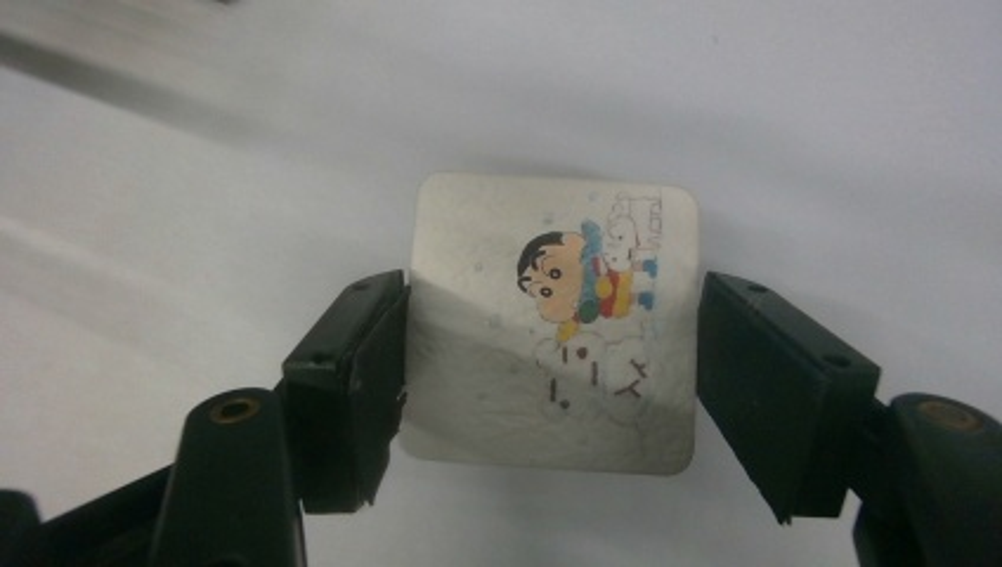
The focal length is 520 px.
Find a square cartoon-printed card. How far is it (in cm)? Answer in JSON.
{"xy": [554, 265], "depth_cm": 8.7}
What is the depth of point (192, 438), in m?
0.060
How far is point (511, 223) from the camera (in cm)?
8.7
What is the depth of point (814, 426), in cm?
6.5
